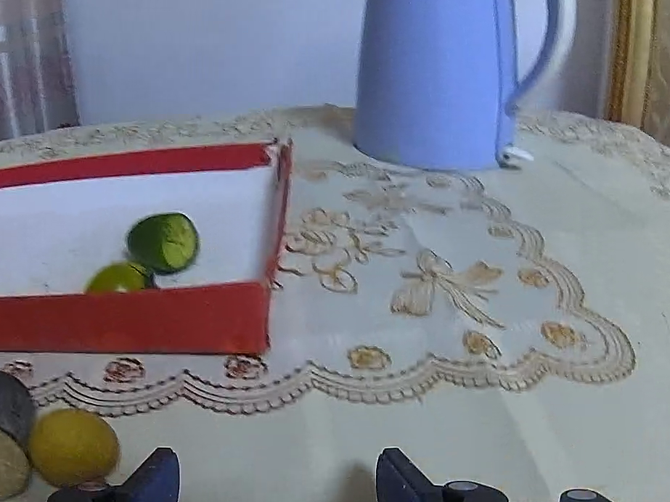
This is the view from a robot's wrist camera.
With two side-by-side cameras at this spot, which would have the smaller pixel offset between views: the green fruit at column 164, row 241 or the yellowish fruit at column 71, row 444?
the green fruit
Would a leftward swipe starting at the yellowish fruit at column 71, row 444, as seen by the camera, head toward the blue kettle?
no
Would a student be correct in claiming the camera is closer to the green fruit at column 164, row 241 than to the yellowish fruit at column 71, row 444?
no
Would the blue kettle have to shift left in the image to move horizontally toward the green fruit at column 164, row 241?
yes
Suppose the picture is drawn on a screen starting at its bottom row. Which shows up first, the yellowish fruit at column 71, row 444 or the green fruit at column 164, row 241?
the yellowish fruit
If someone claimed the blue kettle is smaller than the green fruit at column 164, row 241, would they be in error?
yes
